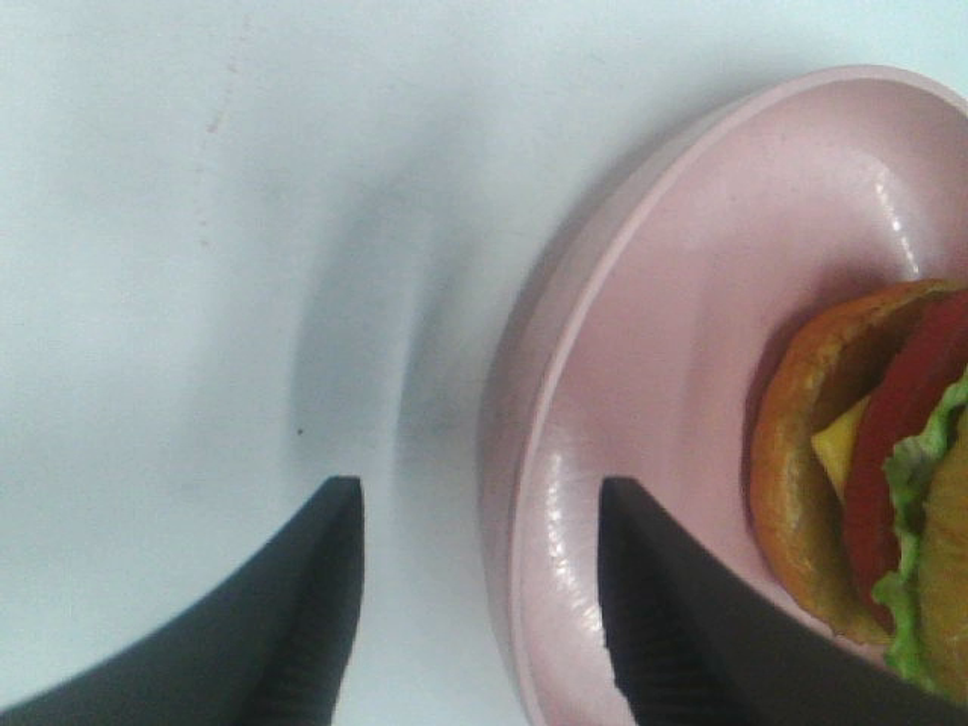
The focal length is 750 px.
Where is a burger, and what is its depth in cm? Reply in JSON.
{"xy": [858, 449], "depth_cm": 18.0}
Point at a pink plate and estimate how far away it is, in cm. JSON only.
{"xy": [819, 192], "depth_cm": 21.4}
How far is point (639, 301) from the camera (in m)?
0.187
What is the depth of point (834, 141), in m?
0.205
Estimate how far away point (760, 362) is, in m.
0.214
